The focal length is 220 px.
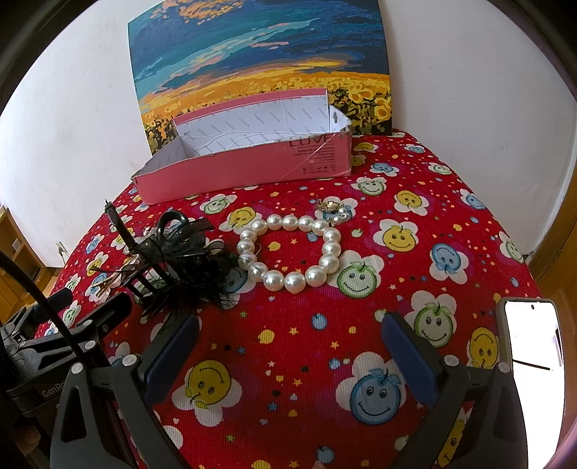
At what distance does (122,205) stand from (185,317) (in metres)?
0.318

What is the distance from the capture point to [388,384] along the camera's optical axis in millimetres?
86

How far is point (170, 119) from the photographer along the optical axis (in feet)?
1.110

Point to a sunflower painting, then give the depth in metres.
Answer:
(259,69), 0.281 metres

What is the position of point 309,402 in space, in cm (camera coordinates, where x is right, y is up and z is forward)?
(1.0, -7.2, 8.7)

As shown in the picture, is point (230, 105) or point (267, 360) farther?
point (230, 105)

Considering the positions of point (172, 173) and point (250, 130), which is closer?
point (172, 173)

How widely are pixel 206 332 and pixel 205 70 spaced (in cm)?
41.7

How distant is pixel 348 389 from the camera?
0.088 meters

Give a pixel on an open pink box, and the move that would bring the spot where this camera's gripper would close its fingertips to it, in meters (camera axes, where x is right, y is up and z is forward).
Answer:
[245, 173], offset (-0.049, 0.119, 0.098)

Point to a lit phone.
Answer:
[534, 342]

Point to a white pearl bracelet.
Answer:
(291,253)

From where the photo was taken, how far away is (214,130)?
33.6 centimetres

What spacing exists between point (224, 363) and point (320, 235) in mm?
113

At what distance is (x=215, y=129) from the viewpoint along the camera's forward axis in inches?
13.10

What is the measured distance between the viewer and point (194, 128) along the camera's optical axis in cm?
32.6

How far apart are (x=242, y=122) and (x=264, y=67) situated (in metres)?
0.110

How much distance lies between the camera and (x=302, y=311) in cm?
12.6

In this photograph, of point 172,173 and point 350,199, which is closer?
point 350,199

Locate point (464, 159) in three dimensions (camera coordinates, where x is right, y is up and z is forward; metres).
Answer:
(0.417, 0.216, 0.371)

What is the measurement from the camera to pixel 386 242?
156 mm
